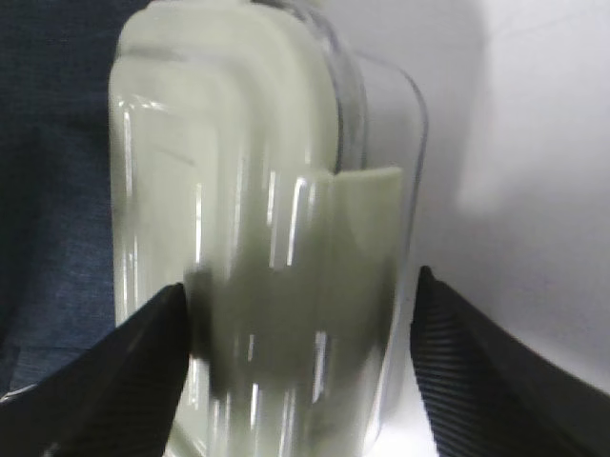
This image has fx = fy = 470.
Input: Range to the surface at (x=177, y=235)?
A) 7.7 inches
B) 4.6 inches
Output: B)
Input: What's the z-distance of the surface at (x=509, y=104) from the camera?
A) 4.5 inches
B) 18.8 inches
C) 9.2 inches
D) 38.2 inches
Output: A)
Input: How far is the surface at (x=321, y=394) from where the picture was taken?
A) 2.2 inches
B) 4.0 inches
C) 7.4 inches
D) 13.5 inches
Output: B)
Input: Depth estimate for the surface at (x=313, y=298), please.
A) 2.2 inches
B) 3.7 inches
Output: B)
Input: what is distance of the surface at (x=579, y=22) to the camera
A) 4.0 inches
B) 8.2 inches
Output: A)
Input: Say the depth of the surface at (x=327, y=146).
A) 3.5 inches
B) 1.2 inches
C) 2.0 inches
Output: A)
